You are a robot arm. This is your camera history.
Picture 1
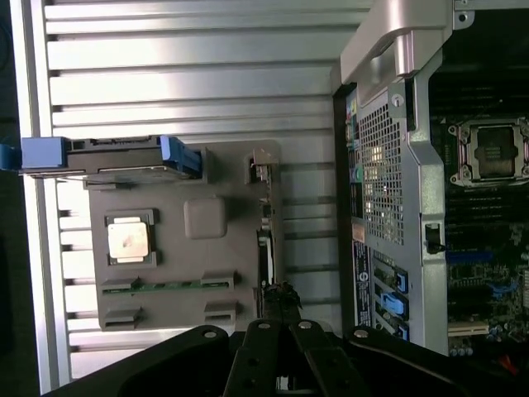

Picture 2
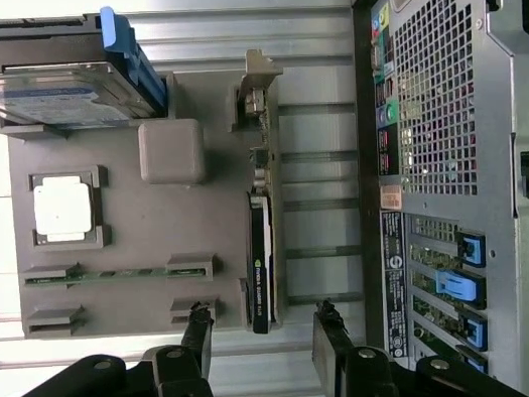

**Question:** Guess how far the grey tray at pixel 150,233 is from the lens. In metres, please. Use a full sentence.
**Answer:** The camera is separated from the grey tray at pixel 150,233 by 0.318m.

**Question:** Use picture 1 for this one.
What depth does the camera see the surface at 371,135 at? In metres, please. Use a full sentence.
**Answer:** Seen from the camera, the surface at 371,135 lies at a depth of 0.295m.

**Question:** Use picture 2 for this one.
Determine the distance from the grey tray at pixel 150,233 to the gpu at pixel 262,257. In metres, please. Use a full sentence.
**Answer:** The Euclidean distance from the grey tray at pixel 150,233 to the gpu at pixel 262,257 measures 0.114m.

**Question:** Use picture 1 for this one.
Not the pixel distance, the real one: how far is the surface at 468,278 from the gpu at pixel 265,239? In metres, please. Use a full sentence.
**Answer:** A straight line from the surface at 468,278 to the gpu at pixel 265,239 would be 0.248m long.

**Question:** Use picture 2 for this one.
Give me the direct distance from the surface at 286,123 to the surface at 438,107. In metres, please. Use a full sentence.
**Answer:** The distance from the surface at 286,123 to the surface at 438,107 is 0.131m.

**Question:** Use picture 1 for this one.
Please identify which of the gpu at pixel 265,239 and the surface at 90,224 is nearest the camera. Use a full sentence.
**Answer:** Comparing the gpu at pixel 265,239 and the surface at 90,224, the smaller distance from the camera belongs to the gpu at pixel 265,239.

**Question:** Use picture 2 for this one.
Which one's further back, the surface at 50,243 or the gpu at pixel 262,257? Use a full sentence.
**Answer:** Checking the surface at 50,243 against the gpu at pixel 262,257, the farther from the camera turns out to be the surface at 50,243.

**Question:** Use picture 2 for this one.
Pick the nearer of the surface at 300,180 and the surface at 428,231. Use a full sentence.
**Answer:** Looking at the surface at 300,180 and the surface at 428,231, what sits nearer the lens is the surface at 428,231.

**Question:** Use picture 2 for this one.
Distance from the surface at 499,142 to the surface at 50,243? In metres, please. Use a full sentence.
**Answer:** The segment joining the surface at 50,243 and the surface at 499,142 has a length of 0.301m.

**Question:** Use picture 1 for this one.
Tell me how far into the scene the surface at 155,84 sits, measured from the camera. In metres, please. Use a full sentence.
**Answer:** The surface at 155,84 has a depth from the camera of 0.373m.

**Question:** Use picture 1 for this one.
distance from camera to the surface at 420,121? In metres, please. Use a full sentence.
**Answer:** The camera's distance to the surface at 420,121 comes out to 0.227m.

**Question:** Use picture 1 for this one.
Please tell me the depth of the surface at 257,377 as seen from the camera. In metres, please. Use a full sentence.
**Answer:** Seen from the camera, the surface at 257,377 lies at a depth of 0.078m.

